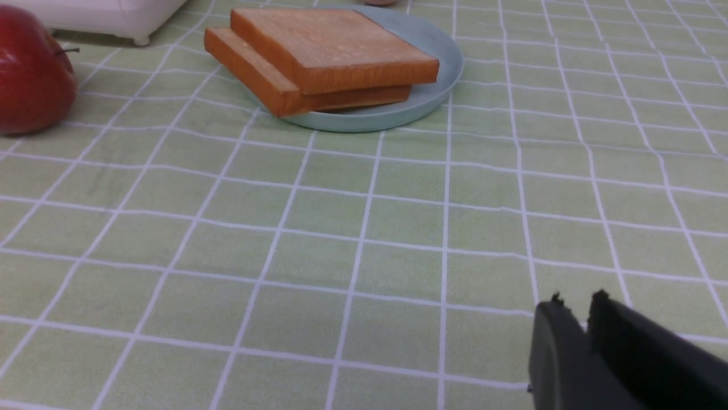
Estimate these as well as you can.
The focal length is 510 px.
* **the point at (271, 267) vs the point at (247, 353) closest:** point at (247, 353)
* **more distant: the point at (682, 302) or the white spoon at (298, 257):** no white spoon in view
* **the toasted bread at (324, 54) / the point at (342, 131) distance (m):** 0.054
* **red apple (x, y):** (30, 70)
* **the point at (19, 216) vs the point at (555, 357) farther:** point at (19, 216)
